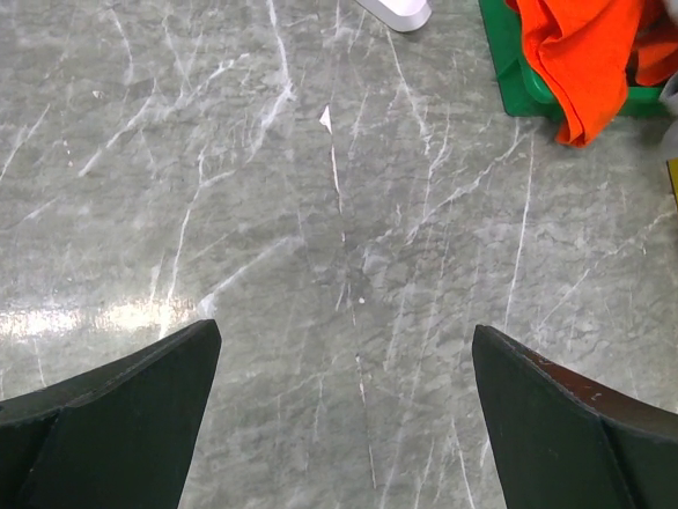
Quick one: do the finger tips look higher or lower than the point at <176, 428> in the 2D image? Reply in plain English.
The finger tips are higher in the 2D image.
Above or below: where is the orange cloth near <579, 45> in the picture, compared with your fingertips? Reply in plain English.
In the picture, the orange cloth near <579, 45> is above the fingertips.
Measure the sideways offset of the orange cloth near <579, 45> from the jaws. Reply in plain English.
The lateral move that lines the hand up with the orange cloth near <579, 45> is 198 mm to the right.
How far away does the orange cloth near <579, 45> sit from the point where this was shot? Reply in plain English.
The z-distance from the camera to the orange cloth near <579, 45> is 407 mm.
